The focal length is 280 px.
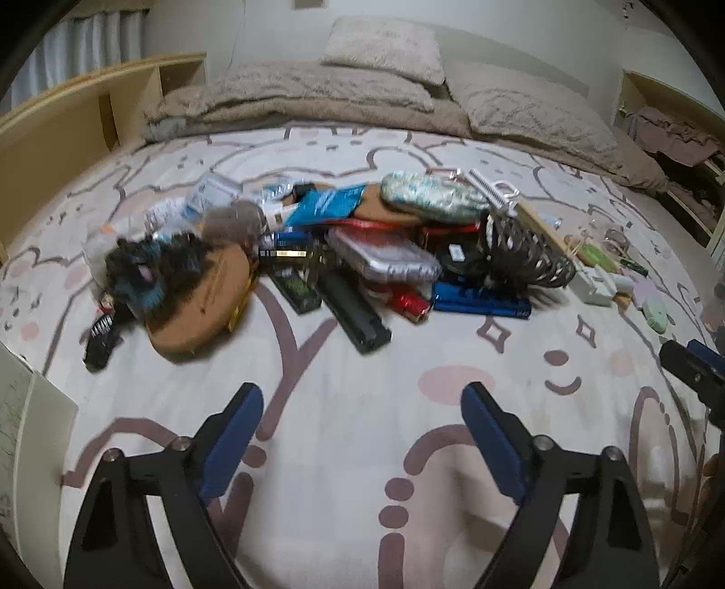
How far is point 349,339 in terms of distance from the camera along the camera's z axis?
0.18 metres

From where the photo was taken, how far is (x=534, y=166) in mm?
492

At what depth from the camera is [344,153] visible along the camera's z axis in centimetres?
42.3

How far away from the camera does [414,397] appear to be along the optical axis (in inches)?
5.95

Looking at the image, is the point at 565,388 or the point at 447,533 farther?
the point at 565,388

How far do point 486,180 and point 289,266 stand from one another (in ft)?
0.83

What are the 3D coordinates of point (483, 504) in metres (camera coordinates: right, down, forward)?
(0.063, 0.098, 0.106)

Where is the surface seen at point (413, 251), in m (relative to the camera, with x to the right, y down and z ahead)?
(0.042, -0.046, 0.210)

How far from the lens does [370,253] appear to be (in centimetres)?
18.6

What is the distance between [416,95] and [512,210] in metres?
0.55

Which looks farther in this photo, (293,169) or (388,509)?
(293,169)

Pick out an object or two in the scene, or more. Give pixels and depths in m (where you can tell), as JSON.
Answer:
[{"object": "blue bar", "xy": [480, 305], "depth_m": 0.193}, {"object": "brown cork coaster", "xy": [200, 304], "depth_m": 0.166}, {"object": "black bar", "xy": [354, 313], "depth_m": 0.181}, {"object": "bunny-print bedcover", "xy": [345, 408], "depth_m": 0.146}, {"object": "folded quilt", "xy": [317, 91], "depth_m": 0.540}, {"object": "clear case", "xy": [385, 256]}]

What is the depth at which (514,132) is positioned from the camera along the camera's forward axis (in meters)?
0.57

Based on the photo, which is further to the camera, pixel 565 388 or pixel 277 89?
pixel 277 89

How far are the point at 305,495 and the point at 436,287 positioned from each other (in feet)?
0.54

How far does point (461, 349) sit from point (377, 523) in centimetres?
11.7

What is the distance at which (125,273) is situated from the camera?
154 millimetres

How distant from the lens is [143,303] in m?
0.15
